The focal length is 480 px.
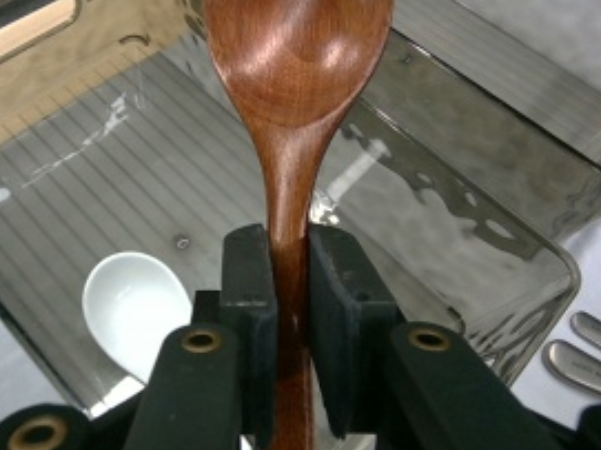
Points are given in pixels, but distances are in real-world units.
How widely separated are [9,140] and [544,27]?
1.099 ft

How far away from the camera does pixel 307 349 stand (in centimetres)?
9.5

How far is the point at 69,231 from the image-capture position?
22.5cm

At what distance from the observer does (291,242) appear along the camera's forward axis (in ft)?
0.320

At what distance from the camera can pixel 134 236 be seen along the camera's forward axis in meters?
0.231

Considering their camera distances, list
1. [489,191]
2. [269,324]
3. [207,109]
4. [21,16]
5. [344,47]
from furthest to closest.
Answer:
[207,109]
[21,16]
[489,191]
[344,47]
[269,324]

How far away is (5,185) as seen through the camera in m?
0.230

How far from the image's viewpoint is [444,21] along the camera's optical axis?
346 millimetres

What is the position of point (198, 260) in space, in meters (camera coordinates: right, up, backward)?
(-0.050, -0.017, -0.231)

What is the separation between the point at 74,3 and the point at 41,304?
0.157 m

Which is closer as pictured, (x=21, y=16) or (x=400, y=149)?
(x=400, y=149)

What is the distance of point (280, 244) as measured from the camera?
0.320ft

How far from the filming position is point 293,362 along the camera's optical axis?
3.67 inches

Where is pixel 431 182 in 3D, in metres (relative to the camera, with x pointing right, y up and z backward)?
(0.052, 0.017, -0.202)

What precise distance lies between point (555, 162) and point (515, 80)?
5.44 inches

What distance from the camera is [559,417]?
23.4 cm

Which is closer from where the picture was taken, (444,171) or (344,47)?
(344,47)

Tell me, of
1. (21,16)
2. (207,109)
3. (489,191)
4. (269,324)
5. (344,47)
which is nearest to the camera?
(269,324)

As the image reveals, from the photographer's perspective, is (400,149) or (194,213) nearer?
(400,149)

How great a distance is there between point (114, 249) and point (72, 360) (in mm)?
55

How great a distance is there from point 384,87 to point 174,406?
0.213 meters

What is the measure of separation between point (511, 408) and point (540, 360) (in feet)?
0.697

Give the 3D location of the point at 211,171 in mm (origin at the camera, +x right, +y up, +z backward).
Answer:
(-48, 29, -256)
